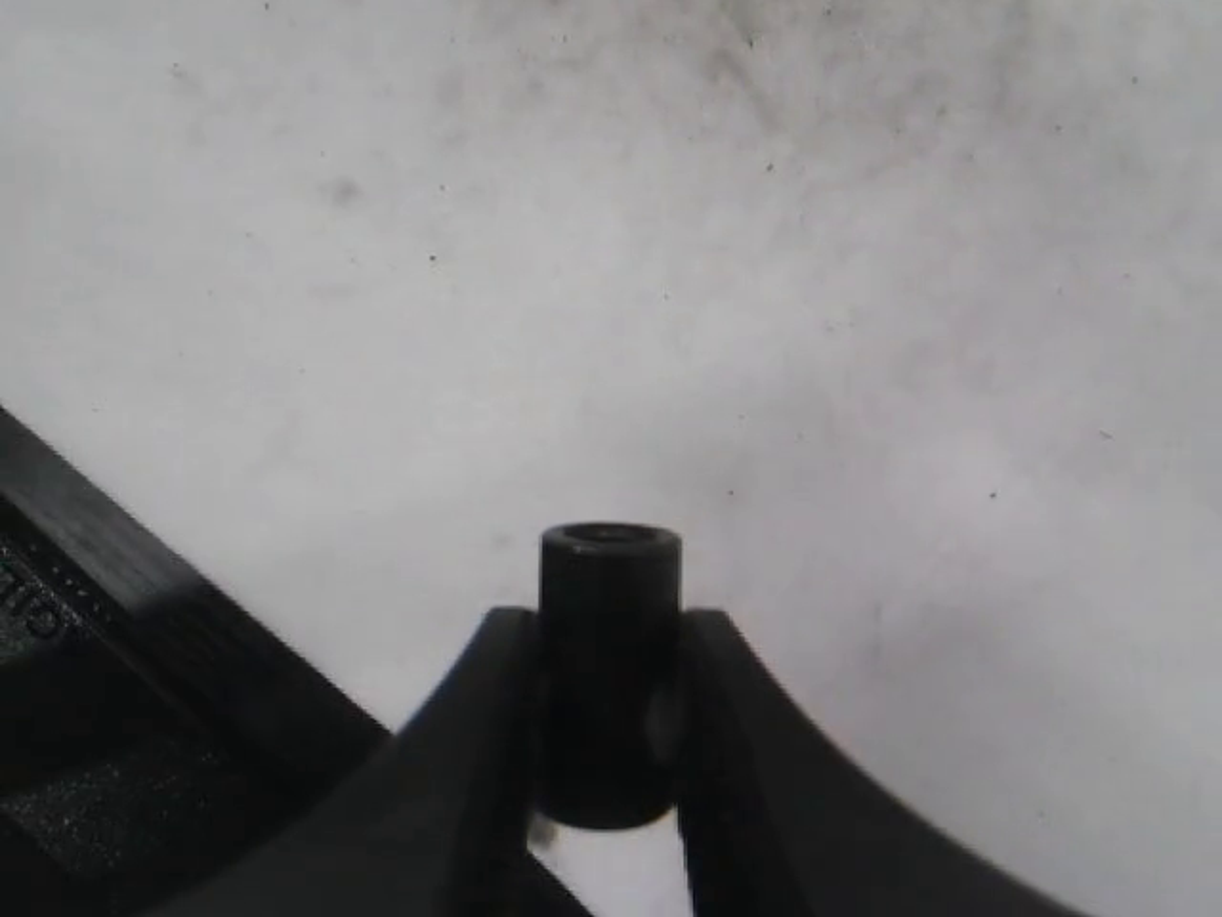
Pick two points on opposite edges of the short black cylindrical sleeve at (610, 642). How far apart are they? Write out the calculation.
Actual size ≈ 3.6 cm
Edge pixels: (610, 524), (610, 830)
Size in pixels = 830 - 524 = 306 px
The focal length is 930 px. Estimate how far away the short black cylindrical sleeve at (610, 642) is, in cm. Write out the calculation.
Distance from the camera = focal length * actual size / size in pixels = 930 * 3.6 / 306 = 10.9 cm
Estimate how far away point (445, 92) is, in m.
0.293
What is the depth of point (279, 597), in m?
0.299
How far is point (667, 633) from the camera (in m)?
0.112
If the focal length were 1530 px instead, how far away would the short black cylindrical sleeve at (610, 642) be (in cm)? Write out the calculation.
Distance from the camera = focal length * actual size / size in pixels = 1530 * 3.6 / 306 = 18.0 cm
